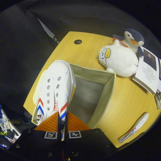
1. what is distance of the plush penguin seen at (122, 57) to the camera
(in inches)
approx. 10.0 in
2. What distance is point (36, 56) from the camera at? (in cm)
approx. 71.4 cm
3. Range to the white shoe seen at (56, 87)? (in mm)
approx. 130 mm
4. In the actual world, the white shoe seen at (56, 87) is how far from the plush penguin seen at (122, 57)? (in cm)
approx. 28.3 cm
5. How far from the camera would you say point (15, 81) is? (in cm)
approx. 58.8 cm
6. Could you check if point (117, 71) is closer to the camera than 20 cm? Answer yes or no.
no
